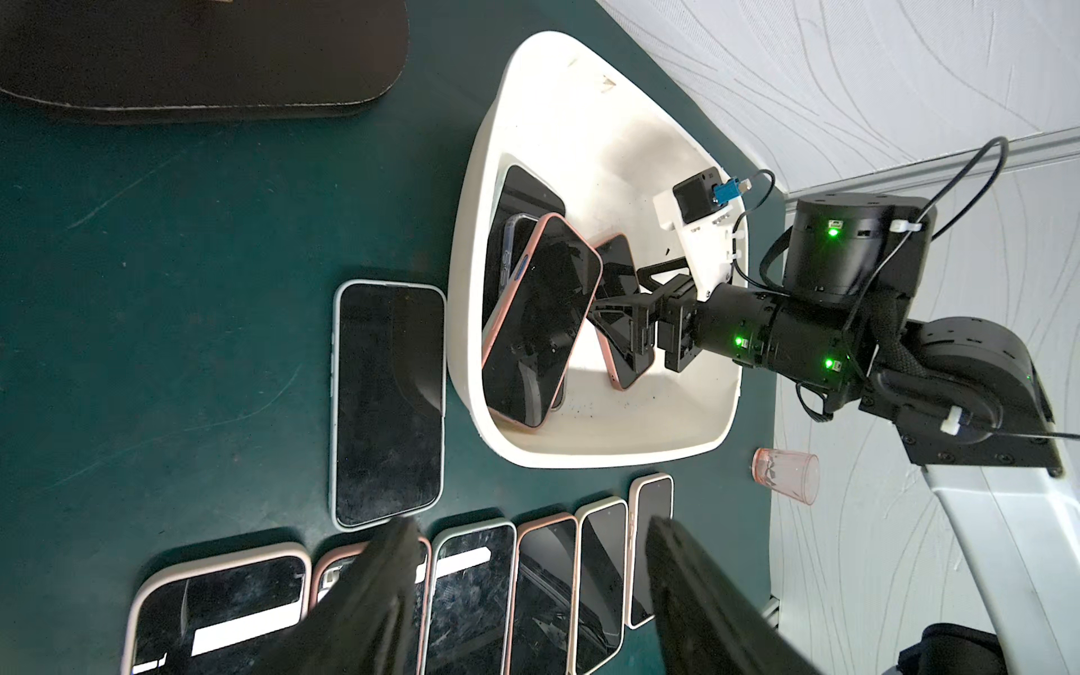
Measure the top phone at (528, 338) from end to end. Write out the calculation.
Actual size ≈ 14.7 cm
Opposite edges: (500, 415), (571, 227)
Size in pixels = √((571 - 500)² + (415 - 227)²) = 201 px
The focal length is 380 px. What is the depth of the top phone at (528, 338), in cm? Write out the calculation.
Depth = focal length × actual size / size in pixels = 380 × 14.7 / 201 = 27.8 cm
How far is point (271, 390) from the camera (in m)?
0.215
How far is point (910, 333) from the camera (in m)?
0.226
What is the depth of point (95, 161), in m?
0.173
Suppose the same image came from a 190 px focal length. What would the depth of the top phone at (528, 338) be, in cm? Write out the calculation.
Depth = focal length × actual size / size in pixels = 190 × 14.7 / 201 = 13.9 cm
